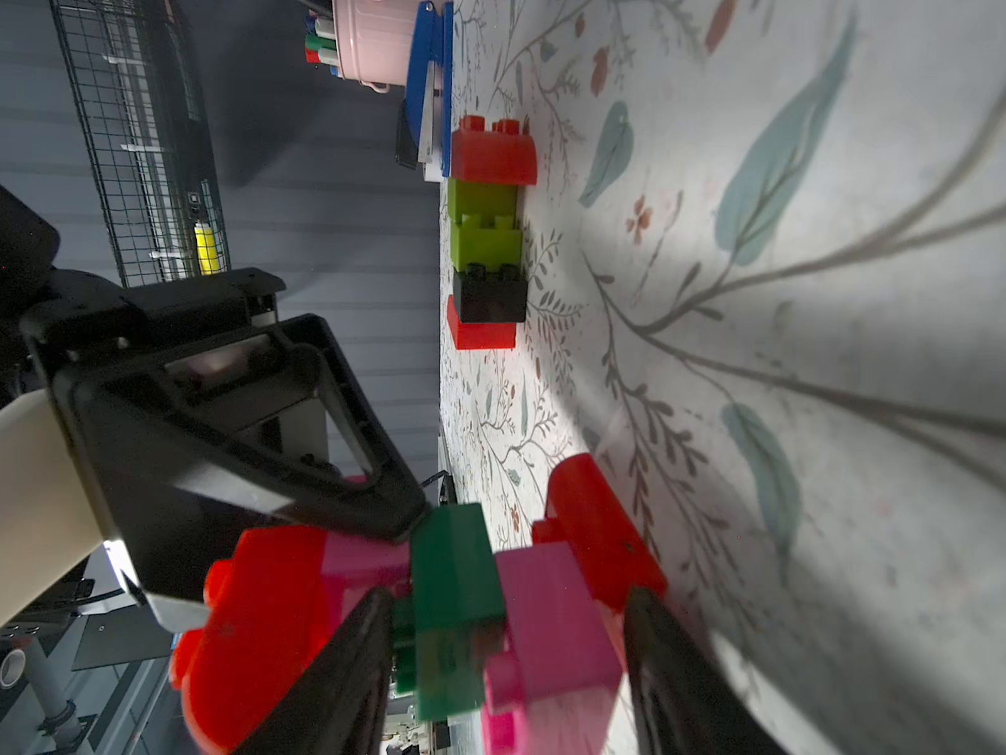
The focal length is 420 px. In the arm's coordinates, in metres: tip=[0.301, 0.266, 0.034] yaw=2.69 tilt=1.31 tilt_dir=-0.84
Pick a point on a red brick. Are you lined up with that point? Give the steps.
Red brick: pixel (495, 153)
Spot straight below the gripper: (518, 611)
Gap right in the picture: about -0.089 m
Gap up in the picture: about 0.127 m
Picture right, in the arm's axes = (cos(yaw), sin(yaw)) = (cos(2.69), sin(2.69)) = (-0.900, 0.436)
Picture up, in the arm's axes = (-sin(yaw), cos(yaw)) = (-0.436, -0.900)
Move = gap right * picture right + gap up * picture up = -0.089 * (-0.900, 0.436) + 0.127 * (-0.436, -0.900) = (0.025, -0.153) m
New position = tip + move = (0.301, 0.266) + (0.025, -0.153) = (0.326, 0.113) m
Length of the move = sqrt(0.025^2 + (-0.153)^2) = 0.155 m
Lined up (within 0.02 m)? 0.155 >= 0.02, so no
